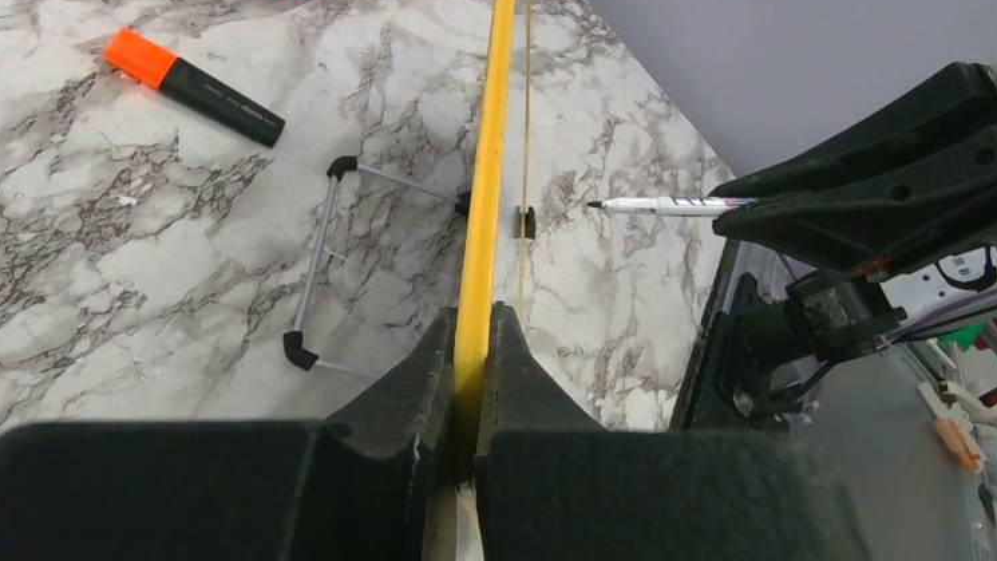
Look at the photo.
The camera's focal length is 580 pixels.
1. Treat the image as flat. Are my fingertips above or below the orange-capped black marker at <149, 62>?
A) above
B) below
B) below
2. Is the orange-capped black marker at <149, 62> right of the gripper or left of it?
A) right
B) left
B) left
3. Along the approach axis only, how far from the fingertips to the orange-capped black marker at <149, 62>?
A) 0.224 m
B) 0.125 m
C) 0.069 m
A) 0.224 m
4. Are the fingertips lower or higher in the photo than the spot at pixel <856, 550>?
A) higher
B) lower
A) higher
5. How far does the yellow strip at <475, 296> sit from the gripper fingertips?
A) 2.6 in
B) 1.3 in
B) 1.3 in
